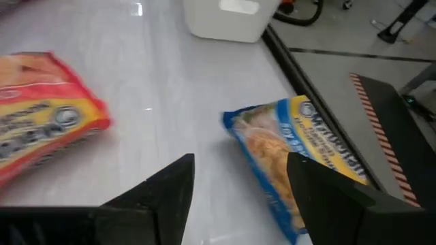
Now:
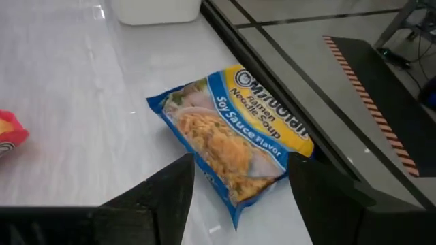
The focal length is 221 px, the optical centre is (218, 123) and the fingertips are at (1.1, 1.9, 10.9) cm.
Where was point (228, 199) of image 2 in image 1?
[289, 224]
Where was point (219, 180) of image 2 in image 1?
[281, 203]
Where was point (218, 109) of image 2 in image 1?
[283, 135]
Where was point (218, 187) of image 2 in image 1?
[278, 210]
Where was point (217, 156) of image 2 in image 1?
[283, 179]
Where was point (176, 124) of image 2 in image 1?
[246, 141]
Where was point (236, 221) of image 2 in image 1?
out of view
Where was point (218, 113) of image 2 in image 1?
[283, 139]
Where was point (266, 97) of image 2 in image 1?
[326, 131]
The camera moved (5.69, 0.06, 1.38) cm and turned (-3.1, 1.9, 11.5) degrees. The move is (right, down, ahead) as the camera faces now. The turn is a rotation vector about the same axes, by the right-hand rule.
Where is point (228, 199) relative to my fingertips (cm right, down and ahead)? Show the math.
In image 1: (289, 224)
Lens distortion: small
With the camera's turn undone = (289, 224) rotated by (3.1, -1.9, -11.5) degrees = (297, 194)
Parallax in x = 297 - 228 = 69 px
Pixels from centre = 297 - 218 = 79 px
Depth = (focal length * move right - pixels from centre * move ahead) / parallax = (221 * 5.69 - 79 * 1.38) / 69 = (1257.49 - 109.02) / 69 = 1148.47 / 69 = 16.6 cm
Right of the camera = (x - centre x) * depth / focal length = (228 - 218) * 16.6 / 221 = 0.8 cm
Down from the camera = (y - centre y) * depth / focal length = (199 - 123) * 16.6 / 221 = 5.7 cm
From the fingertips = (right, down, depth) - fingertips = (0.8, 5.7, 16.6) - (1.1, 1.9, 10.9) = (-0.3, 3.8, 5.7) cm
Would closing now pinch that exact spot? no
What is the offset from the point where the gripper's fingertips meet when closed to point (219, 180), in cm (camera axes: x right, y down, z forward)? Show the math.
In image 1: (281, 203)
Lens distortion: small
With the camera's turn undone = (281, 203) rotated by (3.1, -1.9, -11.5) degrees = (285, 176)
Parallax in x = 285 - 219 = 66 px
Pixels from centre = 285 - 218 = 67 px
Depth = (focal length * move right - pixels from centre * move ahead) / parallax = (221 * 5.69 - 67 * 1.38) / 66 = (1257.49 - 92.46) / 66 = 1165.03 / 66 = 17.7 cm
Right of the camera = (x - centre x) * depth / focal length = (219 - 218) * 17.7 / 221 = 0.1 cm
Down from the camera = (y - centre y) * depth / focal length = (180 - 123) * 17.7 / 221 = 4.6 cm
From the fingertips = (right, down, depth) - fingertips = (0.1, 4.6, 17.7) - (1.1, 1.9, 10.9) = (-1.0, 2.7, 6.8) cm
Would closing now pinch that exact spot? no
